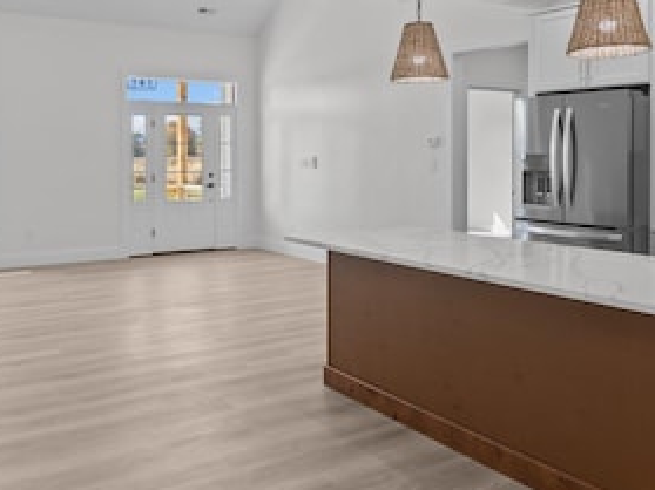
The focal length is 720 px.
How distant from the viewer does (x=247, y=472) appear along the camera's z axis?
307 centimetres

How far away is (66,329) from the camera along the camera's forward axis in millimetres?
5487

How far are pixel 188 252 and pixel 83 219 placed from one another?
1.48 m

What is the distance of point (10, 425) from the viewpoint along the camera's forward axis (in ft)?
11.7

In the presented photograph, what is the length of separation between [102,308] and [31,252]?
288 centimetres

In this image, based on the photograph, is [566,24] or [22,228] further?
[22,228]

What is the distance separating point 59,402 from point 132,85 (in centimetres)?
607

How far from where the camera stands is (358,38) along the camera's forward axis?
8019 mm

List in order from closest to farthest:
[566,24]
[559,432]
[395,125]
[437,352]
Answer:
[559,432] → [437,352] → [566,24] → [395,125]

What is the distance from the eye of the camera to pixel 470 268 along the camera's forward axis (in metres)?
2.78

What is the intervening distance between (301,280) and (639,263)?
195 inches

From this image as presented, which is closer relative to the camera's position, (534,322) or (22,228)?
(534,322)

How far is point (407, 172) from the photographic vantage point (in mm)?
7457

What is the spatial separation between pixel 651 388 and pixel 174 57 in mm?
8079

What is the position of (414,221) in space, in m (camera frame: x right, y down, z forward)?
(0.89, -0.26, 7.41)

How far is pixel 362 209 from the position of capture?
816 cm

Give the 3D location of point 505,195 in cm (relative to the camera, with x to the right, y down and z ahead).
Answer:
(219, -63, 890)

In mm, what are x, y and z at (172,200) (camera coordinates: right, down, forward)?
(-2071, -616, 9591)

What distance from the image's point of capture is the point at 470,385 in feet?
10.5

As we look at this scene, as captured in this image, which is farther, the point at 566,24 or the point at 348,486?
the point at 566,24

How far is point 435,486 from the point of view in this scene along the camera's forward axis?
2934mm

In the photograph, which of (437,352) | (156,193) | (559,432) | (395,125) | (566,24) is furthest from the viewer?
(156,193)

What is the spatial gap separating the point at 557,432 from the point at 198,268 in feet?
20.0
